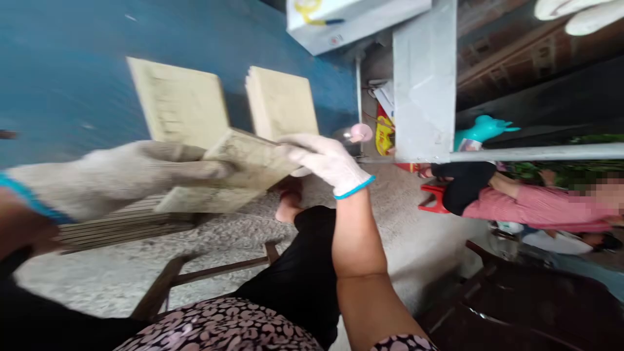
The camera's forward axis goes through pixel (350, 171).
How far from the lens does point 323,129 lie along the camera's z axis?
532 mm

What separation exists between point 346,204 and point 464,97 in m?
1.352

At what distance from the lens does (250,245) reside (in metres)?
0.603

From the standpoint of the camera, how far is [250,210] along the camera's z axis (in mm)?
596

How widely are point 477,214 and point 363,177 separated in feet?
3.535

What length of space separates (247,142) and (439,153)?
359 millimetres

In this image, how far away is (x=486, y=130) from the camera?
3.246 feet

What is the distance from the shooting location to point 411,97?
38.8cm

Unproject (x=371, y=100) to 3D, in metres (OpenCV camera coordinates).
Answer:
(0.108, -0.488, 0.852)

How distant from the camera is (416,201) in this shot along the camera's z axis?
1182mm

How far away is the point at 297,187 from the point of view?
65.3 centimetres

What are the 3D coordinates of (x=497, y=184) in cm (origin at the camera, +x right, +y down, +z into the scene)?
(76.7, 8.4, 85.9)

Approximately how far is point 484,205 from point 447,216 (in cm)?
71.1

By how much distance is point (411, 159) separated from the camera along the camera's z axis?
409mm

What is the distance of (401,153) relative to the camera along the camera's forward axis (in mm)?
431

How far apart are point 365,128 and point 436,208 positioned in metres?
0.998

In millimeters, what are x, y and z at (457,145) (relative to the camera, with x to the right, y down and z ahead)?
(690, -222, 1062)

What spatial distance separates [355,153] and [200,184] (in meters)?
0.451
